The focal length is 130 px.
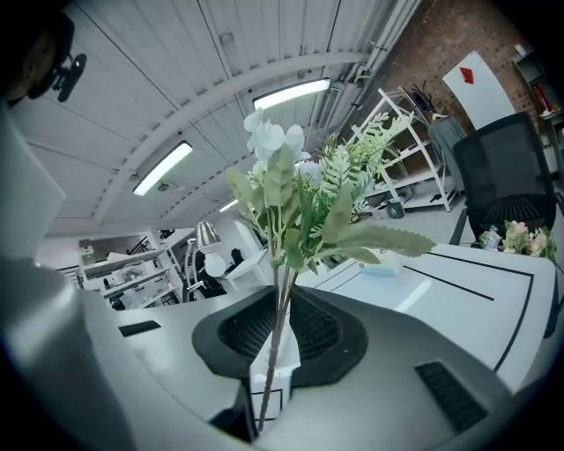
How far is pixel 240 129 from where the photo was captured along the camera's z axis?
2074 millimetres

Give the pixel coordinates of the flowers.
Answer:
(300,190)

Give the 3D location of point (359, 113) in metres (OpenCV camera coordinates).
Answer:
(1.707, -2.409, 2.273)

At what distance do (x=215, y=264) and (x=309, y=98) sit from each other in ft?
10.276

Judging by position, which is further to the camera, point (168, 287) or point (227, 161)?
point (227, 161)

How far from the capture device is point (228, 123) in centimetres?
180.7

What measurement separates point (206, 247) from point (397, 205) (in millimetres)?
2878

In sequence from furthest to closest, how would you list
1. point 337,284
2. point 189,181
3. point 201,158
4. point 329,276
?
point 189,181 → point 201,158 → point 329,276 → point 337,284

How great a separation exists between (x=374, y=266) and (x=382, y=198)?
11.204 ft

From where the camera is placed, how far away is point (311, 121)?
277.7cm

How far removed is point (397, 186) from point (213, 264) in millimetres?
2859

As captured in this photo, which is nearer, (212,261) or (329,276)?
(212,261)

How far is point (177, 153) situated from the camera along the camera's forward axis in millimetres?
1349

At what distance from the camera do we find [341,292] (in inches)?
14.36

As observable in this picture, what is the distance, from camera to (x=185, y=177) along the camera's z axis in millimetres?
2378

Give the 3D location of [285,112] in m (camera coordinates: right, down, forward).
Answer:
(0.017, -2.118, 2.197)

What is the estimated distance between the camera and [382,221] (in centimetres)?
242.6

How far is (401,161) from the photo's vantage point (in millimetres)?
2021
